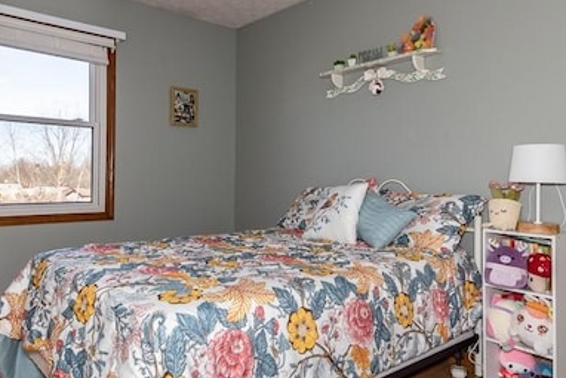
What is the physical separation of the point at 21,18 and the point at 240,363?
296 cm

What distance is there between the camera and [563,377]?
2269 mm

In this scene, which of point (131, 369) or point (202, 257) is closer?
point (131, 369)

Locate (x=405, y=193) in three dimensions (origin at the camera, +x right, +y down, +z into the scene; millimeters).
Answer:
(791, 20, 3110)

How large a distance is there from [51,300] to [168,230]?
7.05ft

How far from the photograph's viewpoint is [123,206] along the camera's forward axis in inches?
153

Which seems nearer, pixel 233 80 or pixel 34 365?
pixel 34 365

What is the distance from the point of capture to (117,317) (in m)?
1.55

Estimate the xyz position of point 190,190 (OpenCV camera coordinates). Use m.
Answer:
(-0.86, 0.00, 4.33)

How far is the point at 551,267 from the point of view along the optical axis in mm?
2213

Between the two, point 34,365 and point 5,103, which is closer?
point 34,365

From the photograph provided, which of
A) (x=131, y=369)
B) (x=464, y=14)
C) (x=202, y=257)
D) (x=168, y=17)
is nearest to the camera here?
(x=131, y=369)

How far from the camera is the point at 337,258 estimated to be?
2303 mm

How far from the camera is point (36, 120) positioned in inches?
135

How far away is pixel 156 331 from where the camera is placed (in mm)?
1440

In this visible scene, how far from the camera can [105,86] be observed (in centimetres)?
372

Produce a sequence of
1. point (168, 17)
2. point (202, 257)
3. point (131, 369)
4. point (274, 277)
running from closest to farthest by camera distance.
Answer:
point (131, 369), point (274, 277), point (202, 257), point (168, 17)

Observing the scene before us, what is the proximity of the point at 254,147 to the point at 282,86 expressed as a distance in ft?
2.17

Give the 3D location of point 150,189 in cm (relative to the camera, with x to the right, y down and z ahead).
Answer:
(-116, -1, 406)

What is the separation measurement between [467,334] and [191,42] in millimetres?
3262

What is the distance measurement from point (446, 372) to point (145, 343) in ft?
6.24

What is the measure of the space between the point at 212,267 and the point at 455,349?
142 centimetres

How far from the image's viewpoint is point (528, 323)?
2307 mm
